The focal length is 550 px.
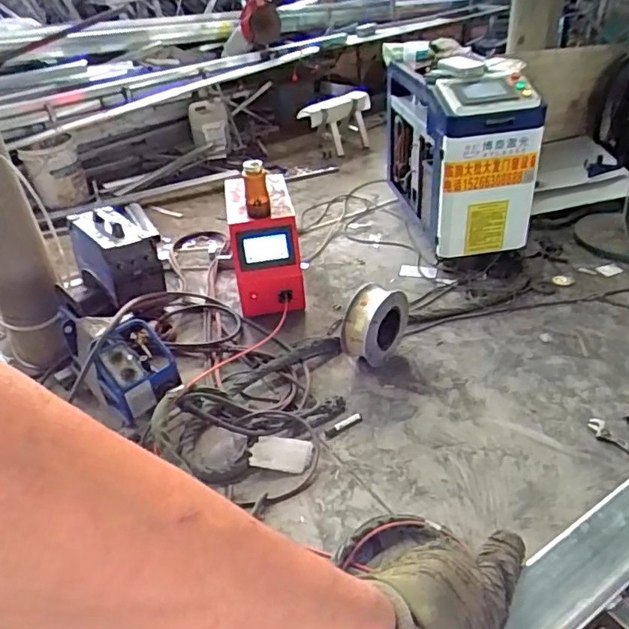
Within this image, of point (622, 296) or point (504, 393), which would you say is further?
point (622, 296)

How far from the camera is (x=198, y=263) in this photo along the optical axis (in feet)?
8.226

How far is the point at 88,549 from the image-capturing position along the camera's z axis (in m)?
0.204

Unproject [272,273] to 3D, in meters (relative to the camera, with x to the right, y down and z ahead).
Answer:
(-0.158, -0.155, 2.087)

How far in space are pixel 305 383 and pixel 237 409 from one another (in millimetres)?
270

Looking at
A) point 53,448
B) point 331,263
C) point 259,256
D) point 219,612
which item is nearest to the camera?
point 53,448

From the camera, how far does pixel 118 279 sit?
203.2 centimetres

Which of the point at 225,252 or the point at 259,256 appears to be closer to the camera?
the point at 259,256

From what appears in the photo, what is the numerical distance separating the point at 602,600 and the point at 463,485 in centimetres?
111.9

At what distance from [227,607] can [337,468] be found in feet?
4.322

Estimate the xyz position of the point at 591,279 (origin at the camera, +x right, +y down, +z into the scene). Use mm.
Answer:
(1067, -135, 2127)

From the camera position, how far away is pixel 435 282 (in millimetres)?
2217

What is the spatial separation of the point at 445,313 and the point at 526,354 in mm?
341

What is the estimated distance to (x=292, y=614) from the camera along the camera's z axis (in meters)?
0.274

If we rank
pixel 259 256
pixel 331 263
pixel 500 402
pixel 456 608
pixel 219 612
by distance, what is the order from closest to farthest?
pixel 219 612, pixel 456 608, pixel 500 402, pixel 259 256, pixel 331 263

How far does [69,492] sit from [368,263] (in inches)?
87.94

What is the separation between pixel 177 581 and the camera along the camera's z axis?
9.11 inches

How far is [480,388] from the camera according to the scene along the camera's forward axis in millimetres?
1733

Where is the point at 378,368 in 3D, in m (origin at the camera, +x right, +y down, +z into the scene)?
(0.212, 0.177, 1.820)

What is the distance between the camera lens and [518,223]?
7.046 feet

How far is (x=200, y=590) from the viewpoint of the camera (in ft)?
0.784

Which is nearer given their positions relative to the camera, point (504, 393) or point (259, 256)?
point (504, 393)

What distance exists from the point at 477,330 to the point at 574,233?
0.832 m
